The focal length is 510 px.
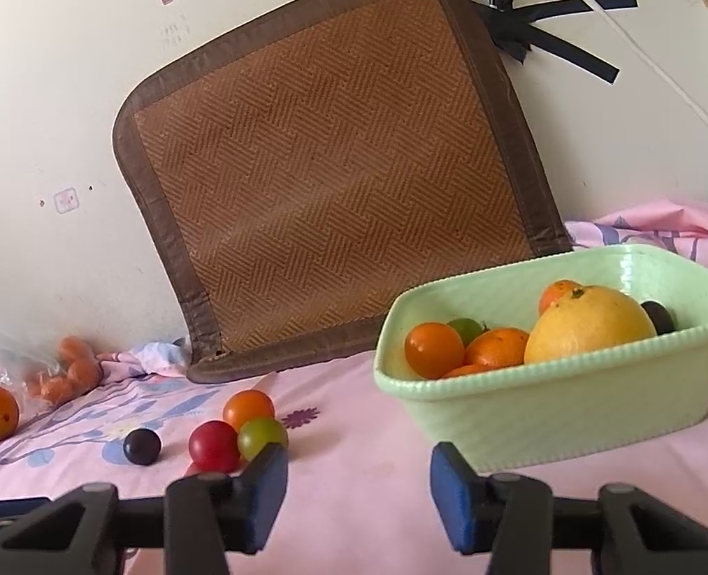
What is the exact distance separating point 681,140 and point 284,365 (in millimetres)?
448

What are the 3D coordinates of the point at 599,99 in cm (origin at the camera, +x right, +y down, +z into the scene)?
(23.6, -18.7, 44.5)

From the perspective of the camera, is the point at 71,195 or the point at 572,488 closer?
the point at 572,488

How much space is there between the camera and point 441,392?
18.4 centimetres

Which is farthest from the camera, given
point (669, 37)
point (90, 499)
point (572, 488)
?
point (669, 37)

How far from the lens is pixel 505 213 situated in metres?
0.458

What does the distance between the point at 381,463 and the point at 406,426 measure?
1.43 inches

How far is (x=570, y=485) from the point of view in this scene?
182mm

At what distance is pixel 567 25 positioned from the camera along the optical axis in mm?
431

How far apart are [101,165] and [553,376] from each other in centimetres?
51.7

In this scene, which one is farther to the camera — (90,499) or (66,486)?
(66,486)

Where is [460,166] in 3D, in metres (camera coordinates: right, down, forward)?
(0.094, -0.109, 0.451)

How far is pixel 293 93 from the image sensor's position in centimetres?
46.2

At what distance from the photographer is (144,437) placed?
0.302m

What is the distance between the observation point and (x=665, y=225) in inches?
16.83

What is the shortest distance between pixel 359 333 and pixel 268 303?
125 mm

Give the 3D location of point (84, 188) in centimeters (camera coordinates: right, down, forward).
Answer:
(-30.1, -11.6, 52.7)

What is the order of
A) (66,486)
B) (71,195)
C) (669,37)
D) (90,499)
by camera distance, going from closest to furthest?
(90,499) < (66,486) < (669,37) < (71,195)

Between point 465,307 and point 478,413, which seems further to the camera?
point 465,307

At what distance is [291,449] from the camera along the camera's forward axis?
0.277 m

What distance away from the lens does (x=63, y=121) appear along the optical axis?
50.9 cm

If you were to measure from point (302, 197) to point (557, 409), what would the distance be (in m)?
0.349

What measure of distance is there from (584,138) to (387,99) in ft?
0.632
